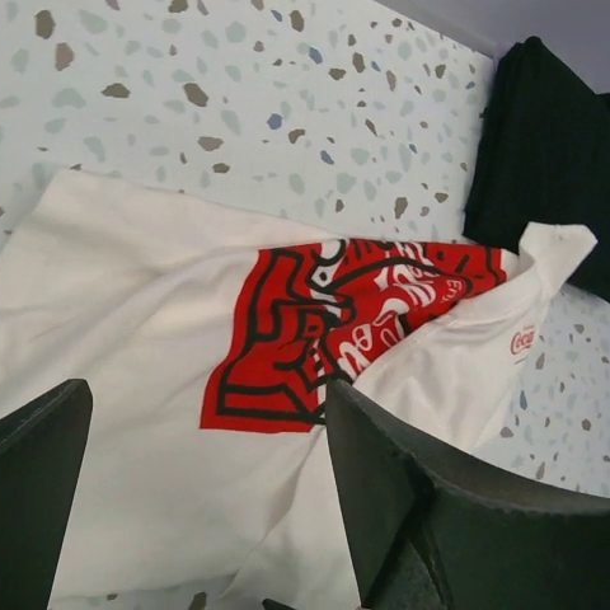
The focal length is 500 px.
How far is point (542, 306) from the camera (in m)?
0.480
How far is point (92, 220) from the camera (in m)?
0.333
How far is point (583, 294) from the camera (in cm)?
59.7
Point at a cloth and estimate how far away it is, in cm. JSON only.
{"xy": [206, 327], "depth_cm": 36.6}
